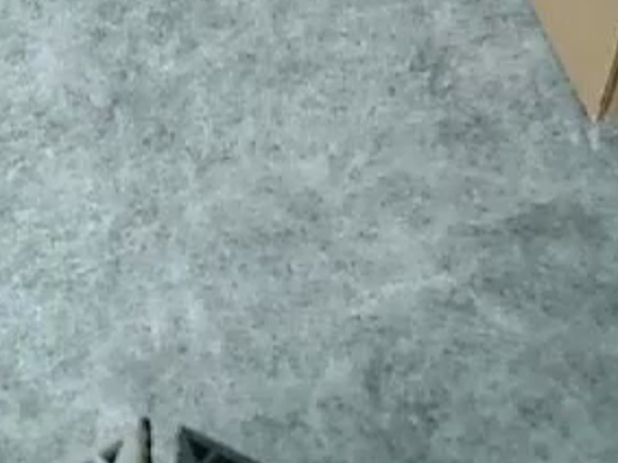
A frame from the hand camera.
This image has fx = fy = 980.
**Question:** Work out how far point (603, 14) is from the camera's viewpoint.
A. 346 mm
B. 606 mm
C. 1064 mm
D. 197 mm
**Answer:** D. 197 mm

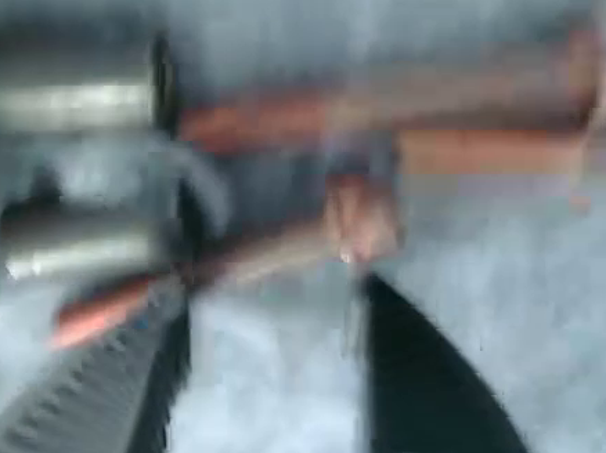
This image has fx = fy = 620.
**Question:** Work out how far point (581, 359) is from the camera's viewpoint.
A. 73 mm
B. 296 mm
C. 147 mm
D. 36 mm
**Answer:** C. 147 mm

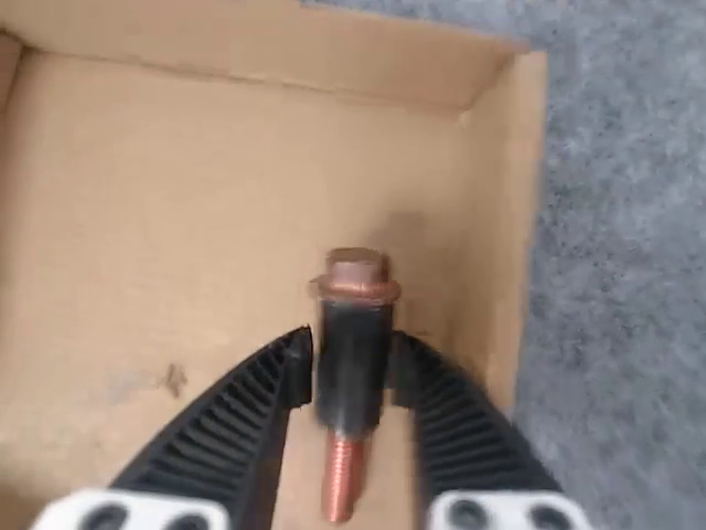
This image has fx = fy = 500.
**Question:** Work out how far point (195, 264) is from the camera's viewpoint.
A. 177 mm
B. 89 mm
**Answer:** A. 177 mm

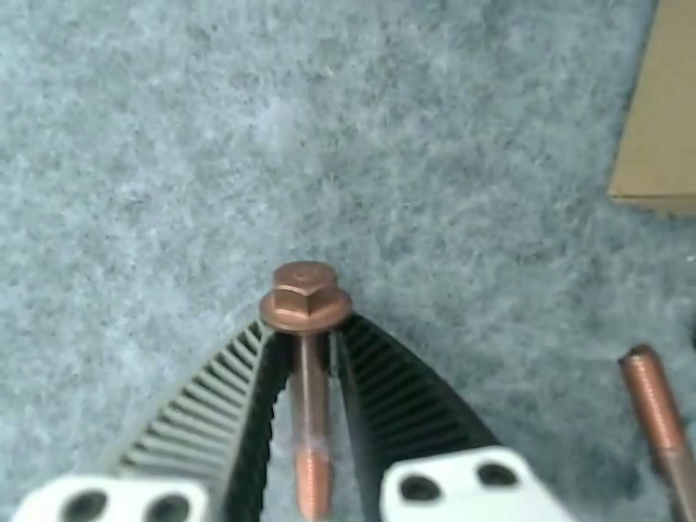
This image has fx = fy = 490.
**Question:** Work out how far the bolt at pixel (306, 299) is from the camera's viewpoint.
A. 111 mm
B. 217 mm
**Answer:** A. 111 mm

